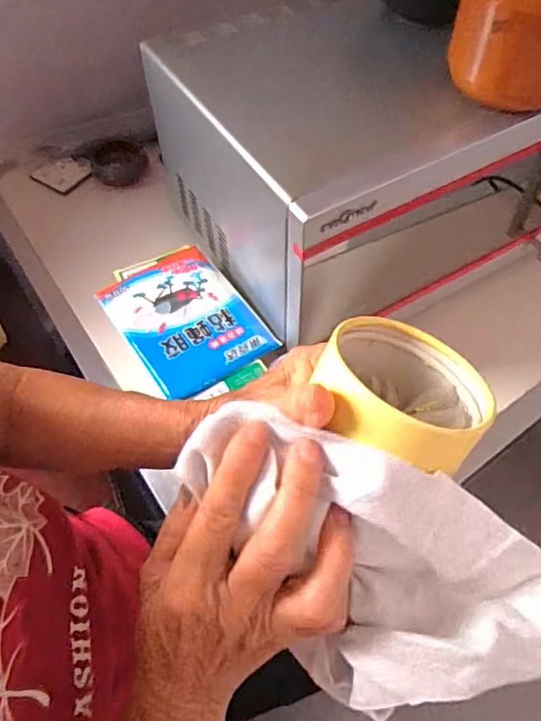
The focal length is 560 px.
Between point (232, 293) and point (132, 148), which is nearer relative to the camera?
point (232, 293)

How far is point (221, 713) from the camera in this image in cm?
29.9

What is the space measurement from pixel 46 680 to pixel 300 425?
0.197 metres

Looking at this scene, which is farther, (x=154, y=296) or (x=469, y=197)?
(x=469, y=197)

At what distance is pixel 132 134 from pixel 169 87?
27.5cm

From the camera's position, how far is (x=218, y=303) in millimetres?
682

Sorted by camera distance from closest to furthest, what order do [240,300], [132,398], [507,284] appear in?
[132,398] → [240,300] → [507,284]

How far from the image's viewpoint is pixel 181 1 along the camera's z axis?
1113 millimetres

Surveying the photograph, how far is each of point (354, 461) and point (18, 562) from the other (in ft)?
0.618

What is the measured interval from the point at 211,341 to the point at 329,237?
0.695ft

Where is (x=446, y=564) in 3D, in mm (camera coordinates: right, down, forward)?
(85, 97, 284)

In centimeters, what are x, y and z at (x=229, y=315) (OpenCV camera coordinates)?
(-5.0, -5.7, 67.2)

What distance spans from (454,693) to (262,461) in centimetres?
13.1

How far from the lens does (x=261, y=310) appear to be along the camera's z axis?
2.241ft

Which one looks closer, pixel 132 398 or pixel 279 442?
pixel 279 442

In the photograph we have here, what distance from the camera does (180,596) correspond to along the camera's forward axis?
264 millimetres

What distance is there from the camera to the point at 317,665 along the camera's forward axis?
31.6cm

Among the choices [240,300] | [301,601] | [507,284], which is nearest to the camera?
[301,601]

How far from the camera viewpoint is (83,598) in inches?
13.95

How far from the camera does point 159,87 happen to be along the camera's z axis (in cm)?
66.1

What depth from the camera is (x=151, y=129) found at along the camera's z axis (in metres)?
0.904

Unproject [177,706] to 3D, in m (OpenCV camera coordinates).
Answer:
(-0.045, 0.162, 0.284)

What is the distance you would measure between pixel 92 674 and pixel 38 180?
0.808 meters
